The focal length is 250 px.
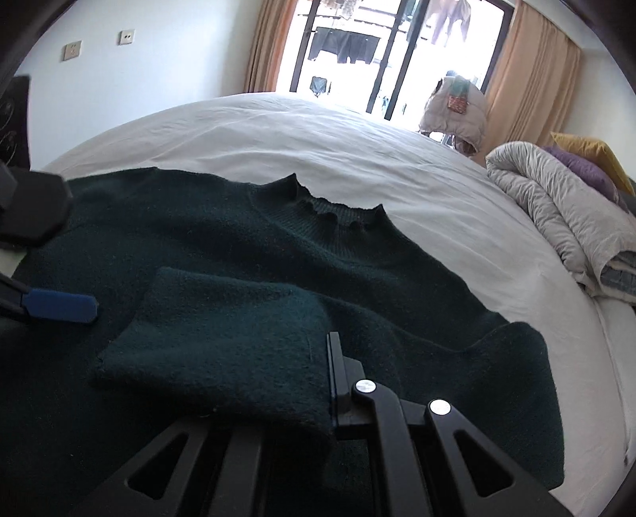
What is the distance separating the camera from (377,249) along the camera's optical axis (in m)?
0.24

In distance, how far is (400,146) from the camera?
2.081 ft

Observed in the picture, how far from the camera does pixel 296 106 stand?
27.76 inches

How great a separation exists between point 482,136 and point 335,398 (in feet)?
6.94

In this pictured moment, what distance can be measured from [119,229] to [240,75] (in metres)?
2.21

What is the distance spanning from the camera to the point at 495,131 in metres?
1.33

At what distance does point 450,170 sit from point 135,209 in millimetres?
784

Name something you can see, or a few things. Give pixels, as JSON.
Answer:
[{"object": "folded grey duvet", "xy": [557, 214]}]

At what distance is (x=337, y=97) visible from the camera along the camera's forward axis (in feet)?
6.37

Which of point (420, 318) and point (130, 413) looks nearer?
point (130, 413)

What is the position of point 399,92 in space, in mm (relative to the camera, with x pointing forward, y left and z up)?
(1648, -719, 1644)

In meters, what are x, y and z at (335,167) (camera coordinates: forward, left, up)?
(0.362, -0.026, 0.173)

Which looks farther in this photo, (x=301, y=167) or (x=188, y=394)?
(x=301, y=167)

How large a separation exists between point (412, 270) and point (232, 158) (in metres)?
0.29

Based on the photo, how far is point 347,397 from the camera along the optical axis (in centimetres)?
7.8

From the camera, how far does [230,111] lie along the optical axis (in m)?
0.50

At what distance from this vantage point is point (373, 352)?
0.490ft

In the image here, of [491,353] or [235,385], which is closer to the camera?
[235,385]
